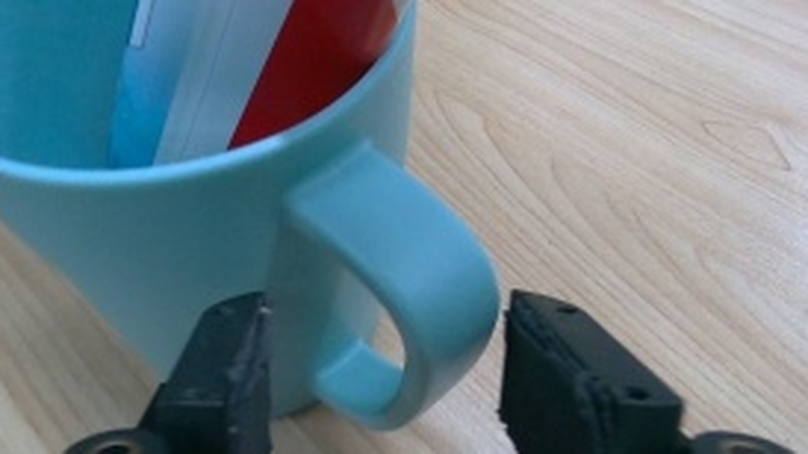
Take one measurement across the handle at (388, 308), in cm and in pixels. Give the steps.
Real span ≈ 3.1 cm
Opposite edges: (287, 207), (458, 378)
Apparent span = √((458 - 287)² + (378 - 207)²) = 242 px
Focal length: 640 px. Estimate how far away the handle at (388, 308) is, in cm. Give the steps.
Depth = focal length × real span / apparent span = 640 × 3.1 / 242 = 8.2 cm
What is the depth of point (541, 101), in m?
0.23
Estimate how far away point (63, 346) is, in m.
0.19
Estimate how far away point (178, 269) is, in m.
0.09
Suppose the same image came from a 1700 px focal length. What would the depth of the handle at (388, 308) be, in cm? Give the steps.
Depth = focal length × real span / apparent span = 1700 × 3.1 / 242 = 21.8 cm
